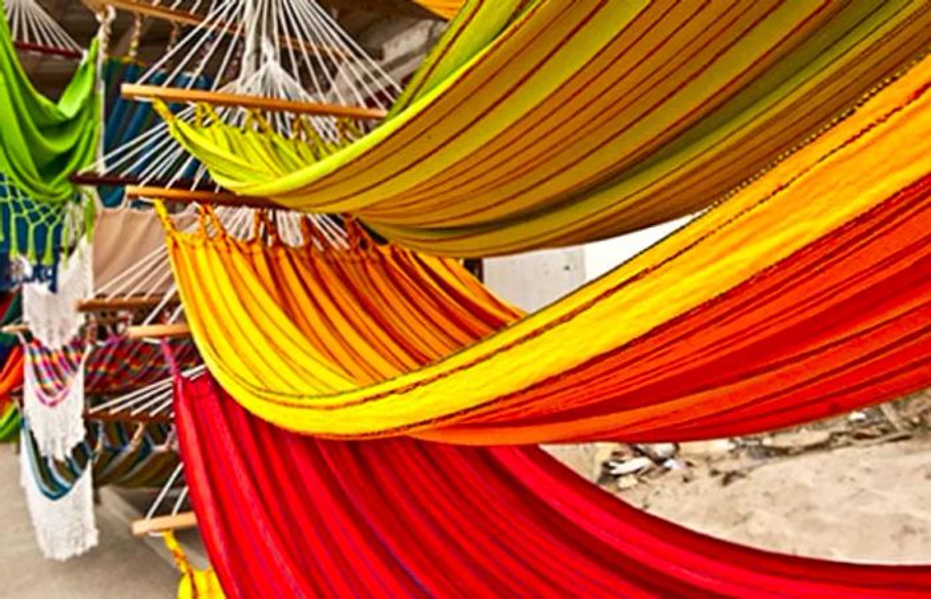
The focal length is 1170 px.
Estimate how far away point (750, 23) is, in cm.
270.8
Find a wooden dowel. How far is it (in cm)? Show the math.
Pixel: (248, 103)
Endpoints: (123, 89), (386, 113)
Span in the image = sqrt((386 - 123)^2 + (113 - 89)^2) = 264 px
Real span: about 89.3 cm
Distance = focal length * real span / span in the image = 1170 * 89.3 / 264 = 395.8 cm
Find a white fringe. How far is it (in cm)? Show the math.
Pixel: (60, 515)
Endpoints: (24, 433), (81, 554)
Span in the image = sqrt((81 - 24)^2 + (554 - 433)^2) = 134 px
Real span: about 55.5 cm
Distance = focal length * real span / span in the image = 1170 * 55.5 / 134 = 484.6 cm
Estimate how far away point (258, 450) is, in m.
3.41
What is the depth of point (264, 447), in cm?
342.4
